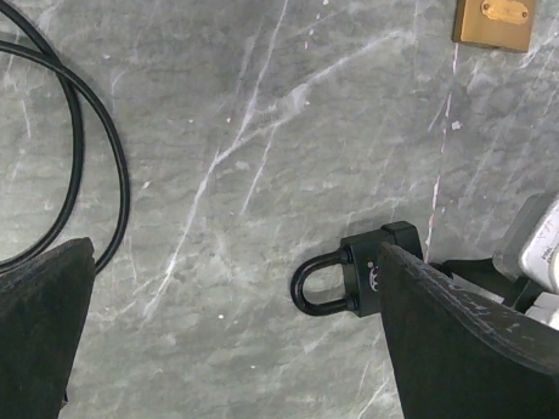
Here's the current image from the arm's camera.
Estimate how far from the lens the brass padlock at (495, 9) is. About 34.6 centimetres.
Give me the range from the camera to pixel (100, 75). About 28.6 centimetres.
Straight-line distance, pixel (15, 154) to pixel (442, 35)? About 28.0 centimetres.
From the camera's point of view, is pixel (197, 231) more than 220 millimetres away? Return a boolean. True
